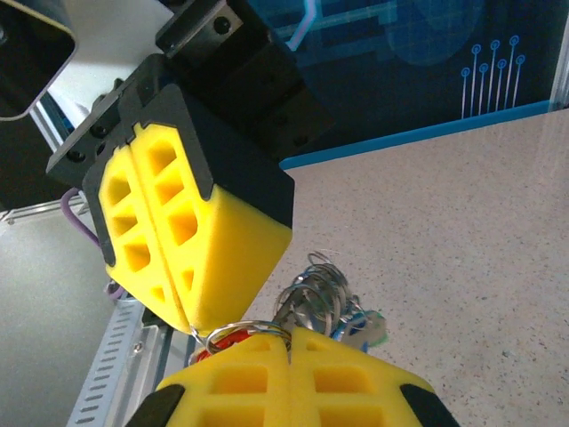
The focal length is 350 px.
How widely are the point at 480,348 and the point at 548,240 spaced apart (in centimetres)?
18.1

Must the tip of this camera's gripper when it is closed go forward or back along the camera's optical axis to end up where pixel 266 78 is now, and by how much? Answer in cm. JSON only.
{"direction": "forward", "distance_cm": 3.5}

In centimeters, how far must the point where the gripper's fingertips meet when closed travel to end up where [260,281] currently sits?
2.1

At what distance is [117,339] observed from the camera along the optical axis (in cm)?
40.7

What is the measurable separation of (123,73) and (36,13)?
4.0 centimetres

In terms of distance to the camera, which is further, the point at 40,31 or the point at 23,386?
the point at 23,386

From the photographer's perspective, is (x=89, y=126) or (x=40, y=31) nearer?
(x=40, y=31)

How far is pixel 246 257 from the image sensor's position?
0.328 ft

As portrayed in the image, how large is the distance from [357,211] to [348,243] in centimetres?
7.6

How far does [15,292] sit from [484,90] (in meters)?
0.930

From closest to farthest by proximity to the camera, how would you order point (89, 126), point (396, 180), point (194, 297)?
point (194, 297)
point (89, 126)
point (396, 180)

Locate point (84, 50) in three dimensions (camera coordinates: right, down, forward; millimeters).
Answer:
(-73, -60, 125)

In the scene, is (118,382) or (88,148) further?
(118,382)

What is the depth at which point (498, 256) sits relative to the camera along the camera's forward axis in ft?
1.299

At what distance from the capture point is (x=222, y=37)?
0.391 ft

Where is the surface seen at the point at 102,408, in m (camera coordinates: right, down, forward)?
(-0.179, 0.187, 0.336)

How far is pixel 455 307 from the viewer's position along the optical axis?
1.153 ft

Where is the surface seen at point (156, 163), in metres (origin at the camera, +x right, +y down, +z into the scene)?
(-0.040, -0.016, 0.106)

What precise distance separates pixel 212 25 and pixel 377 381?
0.380 ft

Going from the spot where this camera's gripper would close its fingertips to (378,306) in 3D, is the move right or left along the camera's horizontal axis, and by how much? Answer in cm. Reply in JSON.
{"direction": "right", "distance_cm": 9.8}

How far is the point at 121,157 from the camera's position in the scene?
0.111 m

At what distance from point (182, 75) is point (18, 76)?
4.9cm

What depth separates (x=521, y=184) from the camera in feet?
1.635

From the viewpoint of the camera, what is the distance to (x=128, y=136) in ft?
0.362

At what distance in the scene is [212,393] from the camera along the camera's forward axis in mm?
62

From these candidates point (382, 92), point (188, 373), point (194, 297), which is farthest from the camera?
point (382, 92)

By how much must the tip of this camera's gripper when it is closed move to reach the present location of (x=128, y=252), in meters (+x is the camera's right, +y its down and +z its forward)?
(-0.050, -0.024, 0.014)
